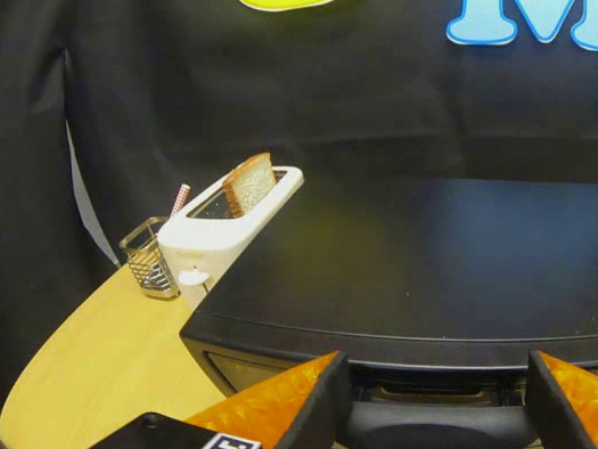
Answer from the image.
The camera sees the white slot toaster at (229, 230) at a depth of 33.5 centimeters.
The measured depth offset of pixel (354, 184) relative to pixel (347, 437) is 20.0 centimeters.
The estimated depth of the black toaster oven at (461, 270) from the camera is 18.5 centimeters.
